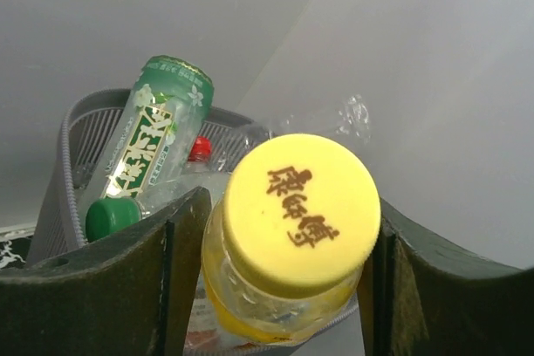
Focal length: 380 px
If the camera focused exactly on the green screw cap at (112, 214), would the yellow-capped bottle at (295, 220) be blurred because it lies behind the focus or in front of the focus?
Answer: in front of the focus
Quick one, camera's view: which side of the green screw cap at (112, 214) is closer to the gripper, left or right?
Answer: right
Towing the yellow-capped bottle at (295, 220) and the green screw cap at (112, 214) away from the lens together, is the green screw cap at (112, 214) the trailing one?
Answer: no
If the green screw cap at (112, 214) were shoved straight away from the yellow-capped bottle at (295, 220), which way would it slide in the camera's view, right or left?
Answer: left
